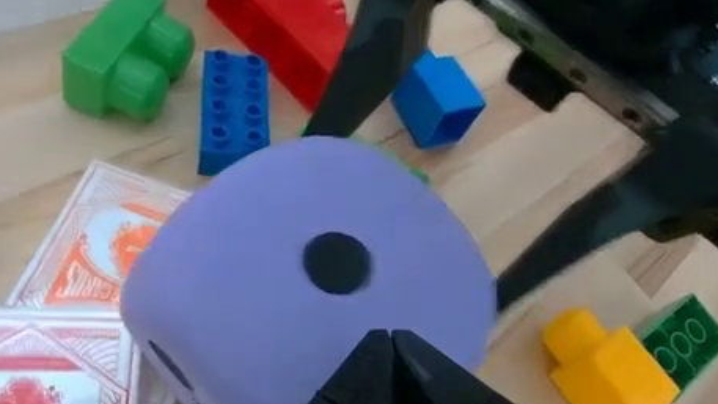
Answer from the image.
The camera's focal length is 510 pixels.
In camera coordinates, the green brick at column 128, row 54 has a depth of 9 in.
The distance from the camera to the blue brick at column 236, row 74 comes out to 10 in.
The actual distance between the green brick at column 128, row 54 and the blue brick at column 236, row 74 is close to 2 in.
